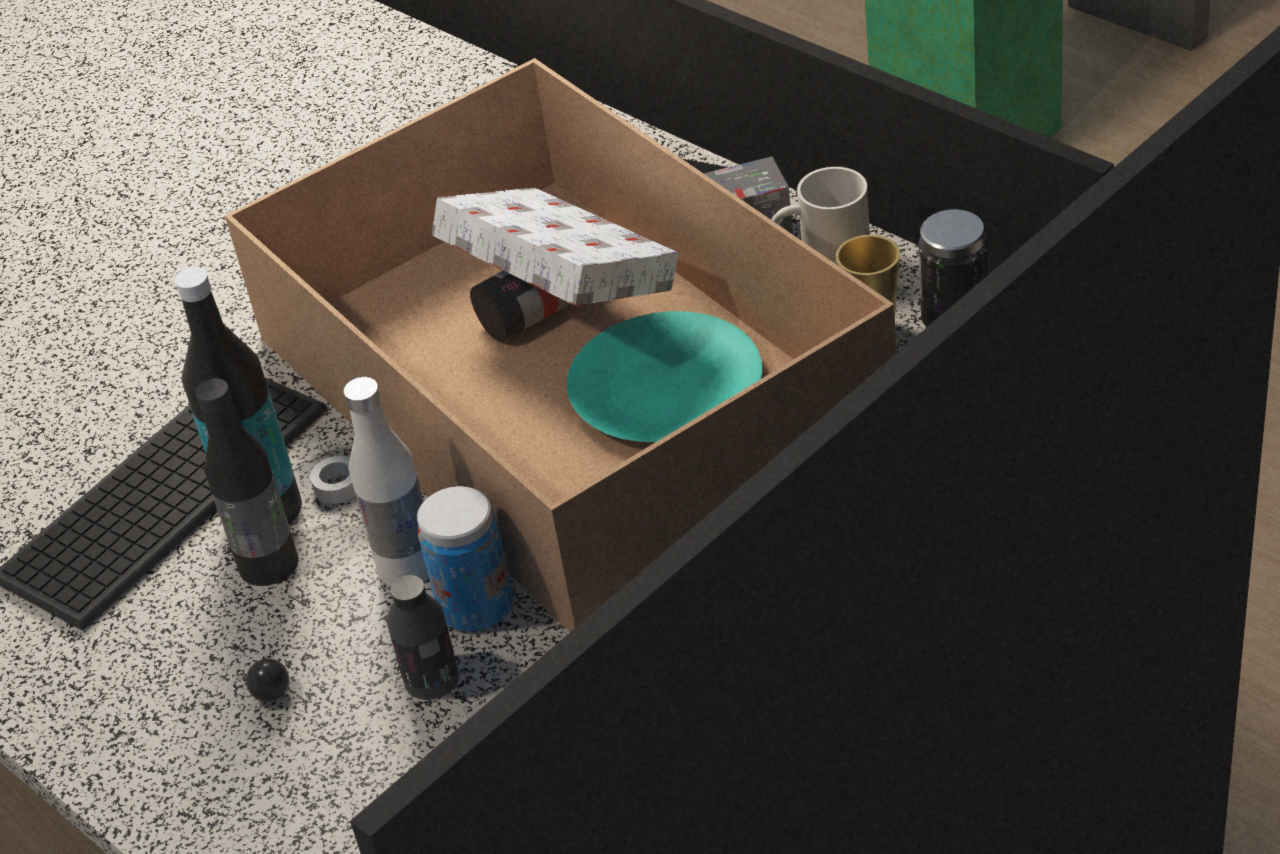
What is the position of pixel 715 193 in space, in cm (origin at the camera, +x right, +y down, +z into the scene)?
(7.7, -23.9, 231.6)

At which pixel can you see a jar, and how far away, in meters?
(950, 260), 2.282 meters

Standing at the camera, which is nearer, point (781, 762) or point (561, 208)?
point (781, 762)

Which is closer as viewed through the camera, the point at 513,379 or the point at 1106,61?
the point at 513,379

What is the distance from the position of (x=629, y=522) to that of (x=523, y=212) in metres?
0.45

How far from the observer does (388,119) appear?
277.1 centimetres

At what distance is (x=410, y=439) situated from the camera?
2.22 m

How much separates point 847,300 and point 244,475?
23.68 inches

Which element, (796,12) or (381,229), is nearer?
(381,229)

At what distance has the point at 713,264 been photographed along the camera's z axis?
2.40 m

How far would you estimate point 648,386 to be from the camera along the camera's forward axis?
7.686 feet

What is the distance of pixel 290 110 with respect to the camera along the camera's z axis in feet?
9.22

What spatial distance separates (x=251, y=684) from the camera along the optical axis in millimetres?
2069

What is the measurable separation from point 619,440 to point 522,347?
0.19 metres

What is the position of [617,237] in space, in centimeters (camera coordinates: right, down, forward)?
(-2.3, -19.7, 235.0)

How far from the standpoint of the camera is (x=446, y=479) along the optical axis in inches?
86.30

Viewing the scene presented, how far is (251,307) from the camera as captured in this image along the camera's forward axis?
2528 millimetres

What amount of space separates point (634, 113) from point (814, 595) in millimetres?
1226
